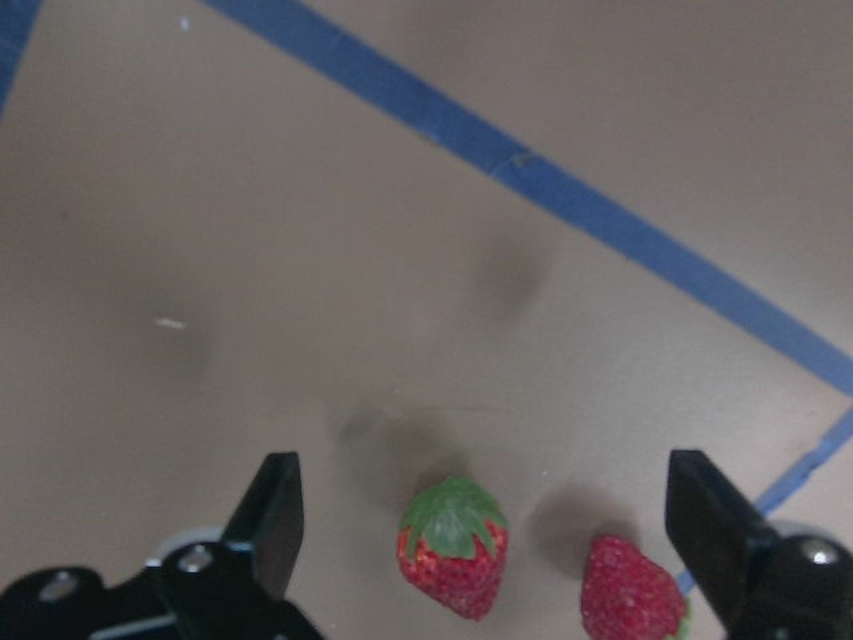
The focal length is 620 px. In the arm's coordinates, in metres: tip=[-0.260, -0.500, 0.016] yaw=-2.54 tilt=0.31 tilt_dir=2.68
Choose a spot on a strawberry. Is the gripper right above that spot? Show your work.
Strawberry: pixel (451, 539)
Going straight down, the gripper lands at: (470, 431)
Gap right in the image ≈ -0.009 m
Gap up in the image ≈ -0.015 m
Image right, in the arm's axes = (cos(yaw), sin(yaw)) = (cos(-2.54), sin(-2.54)) = (-0.824, -0.566)
Image up, in the arm's axes = (-sin(yaw), cos(yaw)) = (0.566, -0.824)
Move = gap right × image right + gap up × image up = -0.009 × (-0.824, -0.566) + (-0.015) × (0.566, -0.824) = (-0.001, 0.017) m
Goal = tip + move = (-0.260, -0.500) + (-0.001, 0.017) = (-0.261, -0.483) m
Length of the move = √((-0.001)² + 0.017²) = 0.017 m
Lined up (within 0.02 m)? 0.017 < 0.02, so yes
